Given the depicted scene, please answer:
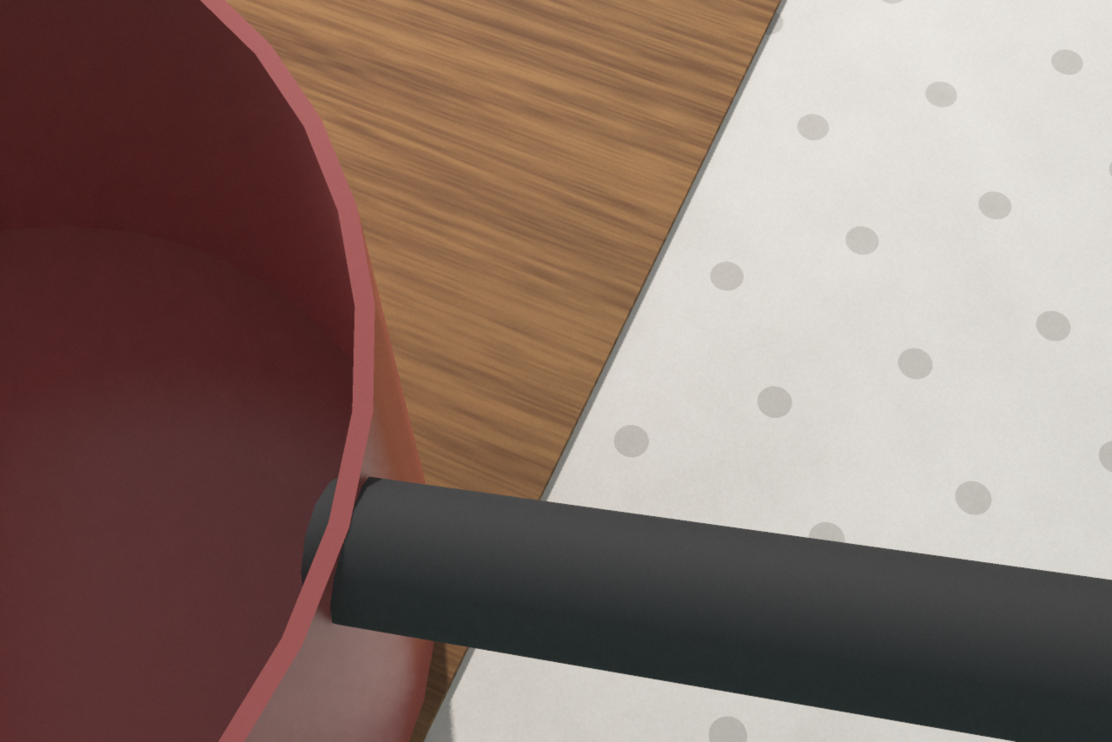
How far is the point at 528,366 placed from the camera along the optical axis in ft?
1.092

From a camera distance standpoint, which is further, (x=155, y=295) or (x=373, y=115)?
(x=373, y=115)

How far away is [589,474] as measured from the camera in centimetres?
32.4

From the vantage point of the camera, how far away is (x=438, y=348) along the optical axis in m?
0.336

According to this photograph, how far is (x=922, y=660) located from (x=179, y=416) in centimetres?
20.3

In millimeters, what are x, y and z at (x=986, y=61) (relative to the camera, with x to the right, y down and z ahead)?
(112, -80, 369)

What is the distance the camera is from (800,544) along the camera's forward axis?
0.608ft

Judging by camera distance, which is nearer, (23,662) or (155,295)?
(23,662)

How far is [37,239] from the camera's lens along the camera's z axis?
1.138 ft

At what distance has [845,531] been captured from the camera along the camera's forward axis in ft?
1.037

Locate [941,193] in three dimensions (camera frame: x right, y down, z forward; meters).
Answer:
(0.095, -0.044, 0.352)

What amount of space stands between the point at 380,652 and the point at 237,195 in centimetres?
11.2

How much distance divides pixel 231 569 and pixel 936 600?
0.180 metres

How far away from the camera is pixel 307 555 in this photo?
0.646 feet

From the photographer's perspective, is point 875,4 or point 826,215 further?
point 875,4

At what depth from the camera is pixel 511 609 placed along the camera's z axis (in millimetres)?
189

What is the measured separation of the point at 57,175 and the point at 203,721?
5.09 inches

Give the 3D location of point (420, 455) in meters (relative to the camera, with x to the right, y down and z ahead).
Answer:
(-0.031, 0.019, 0.324)

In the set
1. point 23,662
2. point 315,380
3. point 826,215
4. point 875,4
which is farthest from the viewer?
point 875,4

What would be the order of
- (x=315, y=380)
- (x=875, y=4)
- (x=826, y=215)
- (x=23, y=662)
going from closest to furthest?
(x=23, y=662), (x=315, y=380), (x=826, y=215), (x=875, y=4)

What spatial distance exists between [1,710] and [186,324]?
0.311ft

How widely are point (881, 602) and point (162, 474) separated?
193 millimetres

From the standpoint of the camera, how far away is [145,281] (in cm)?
34.1
